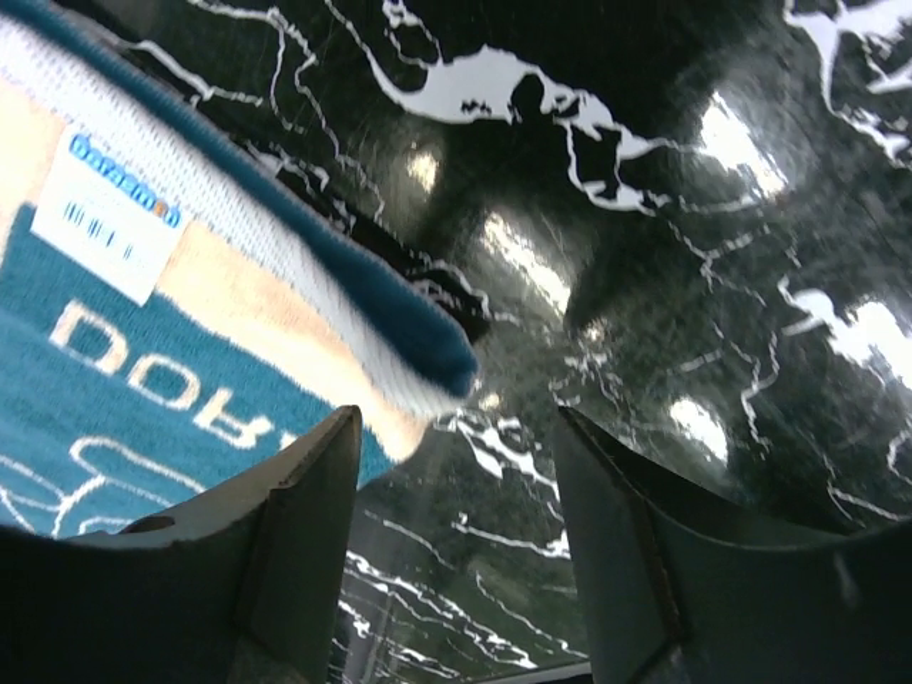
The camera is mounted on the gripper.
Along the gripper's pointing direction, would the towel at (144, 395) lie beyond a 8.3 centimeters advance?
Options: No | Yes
No
